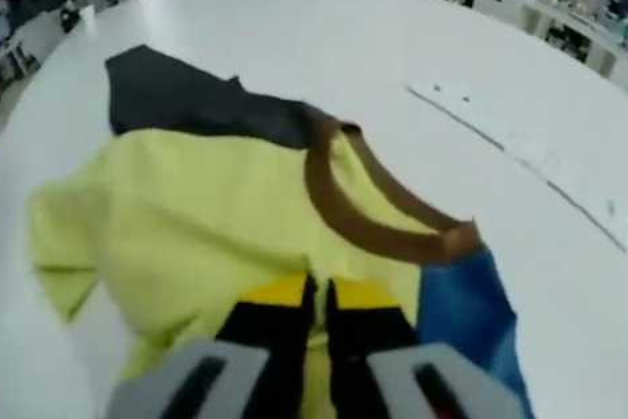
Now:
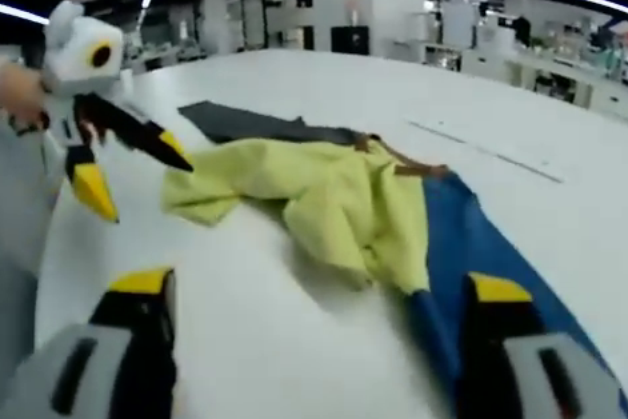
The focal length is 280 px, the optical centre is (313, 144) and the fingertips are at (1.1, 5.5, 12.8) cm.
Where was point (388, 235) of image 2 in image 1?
out of view
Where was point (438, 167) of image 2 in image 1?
[460, 229]
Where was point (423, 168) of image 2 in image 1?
[431, 232]
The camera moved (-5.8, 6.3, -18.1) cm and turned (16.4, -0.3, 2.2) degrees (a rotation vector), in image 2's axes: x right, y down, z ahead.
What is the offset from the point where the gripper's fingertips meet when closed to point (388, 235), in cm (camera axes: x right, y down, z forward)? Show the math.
Match in image 1: out of view, so can't triangulate
Depth by eye ≈ 20.0 cm
Right of the camera ≈ 5.7 cm
Down from the camera ≈ 6.9 cm
From the fingertips = (right, down, depth) - fingertips = (5.7, 6.9, 20.0) - (1.1, 5.5, 12.8) = (4.6, 1.4, 7.2) cm
Between the fingers? no
